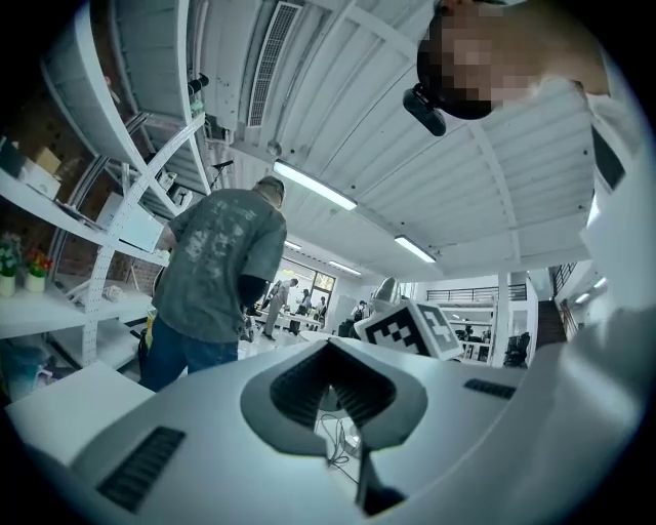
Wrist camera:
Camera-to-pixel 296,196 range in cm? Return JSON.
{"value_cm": 271}
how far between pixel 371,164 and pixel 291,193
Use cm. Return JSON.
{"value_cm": 152}
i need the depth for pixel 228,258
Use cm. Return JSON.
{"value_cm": 47}
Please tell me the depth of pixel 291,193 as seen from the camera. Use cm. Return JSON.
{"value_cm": 266}
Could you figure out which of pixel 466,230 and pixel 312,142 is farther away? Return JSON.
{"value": "pixel 466,230"}
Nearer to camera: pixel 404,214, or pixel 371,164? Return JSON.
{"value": "pixel 371,164"}
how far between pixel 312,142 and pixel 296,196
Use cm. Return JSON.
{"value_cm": 118}
